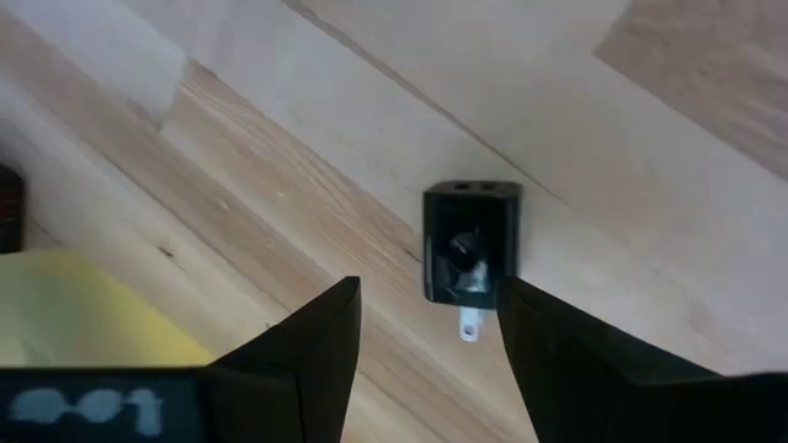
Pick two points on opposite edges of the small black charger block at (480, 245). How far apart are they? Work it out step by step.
Real size ≈ 2.9 cm
Opposite edges: (425, 245), (517, 245)
Size in pixels = 517 − 425 = 92 px
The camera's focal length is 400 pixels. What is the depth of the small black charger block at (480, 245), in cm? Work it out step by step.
Distance from the camera = focal length × real size ÷ size in pixels = 400 × 2.9 ÷ 92 = 12.6 cm
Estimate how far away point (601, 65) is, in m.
0.130
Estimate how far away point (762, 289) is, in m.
0.130
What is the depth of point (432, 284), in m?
0.135
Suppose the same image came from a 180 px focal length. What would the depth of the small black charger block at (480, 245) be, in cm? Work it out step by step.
Distance from the camera = focal length × real size ÷ size in pixels = 180 × 2.9 ÷ 92 = 5.7 cm
